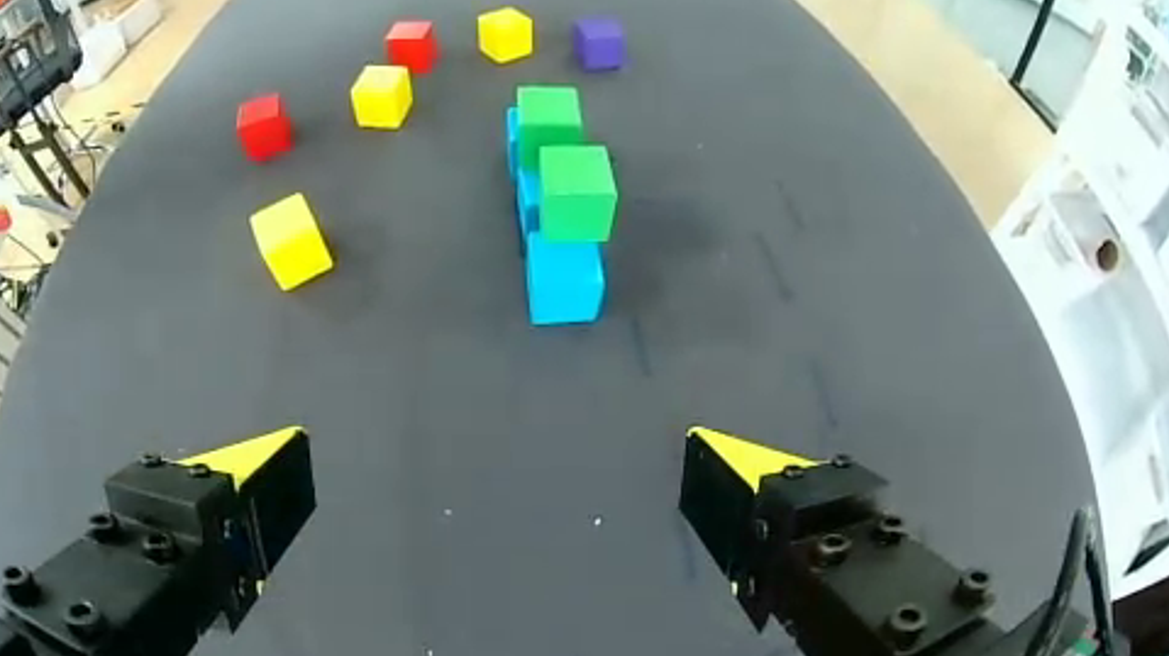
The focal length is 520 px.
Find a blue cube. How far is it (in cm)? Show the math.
Position in the image: (562, 267)
Edge pixels: (564, 242), (564, 323)
Span in the image = 323 - 242 = 81 px
Actual span ≈ 3.6 cm
Depth = focal length · actual span / span in the image = 520 · 3.6 / 81 = 23.1 cm
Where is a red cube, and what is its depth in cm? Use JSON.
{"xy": [264, 128], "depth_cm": 29.7}
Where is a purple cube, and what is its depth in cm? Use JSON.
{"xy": [601, 40], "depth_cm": 34.5}
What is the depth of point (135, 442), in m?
0.189
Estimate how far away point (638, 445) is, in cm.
19.4
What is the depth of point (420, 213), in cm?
27.6
